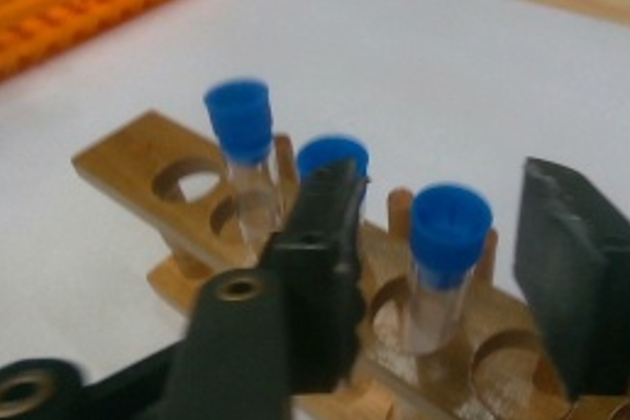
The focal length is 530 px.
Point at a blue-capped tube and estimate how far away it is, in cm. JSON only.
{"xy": [238, 96], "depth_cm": 13.5}
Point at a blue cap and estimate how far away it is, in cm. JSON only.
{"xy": [450, 216], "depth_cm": 10.4}
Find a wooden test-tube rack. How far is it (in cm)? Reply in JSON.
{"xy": [484, 387], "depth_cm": 11.8}
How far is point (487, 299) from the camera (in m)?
0.13
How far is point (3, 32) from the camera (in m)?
0.39
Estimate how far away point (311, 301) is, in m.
0.07
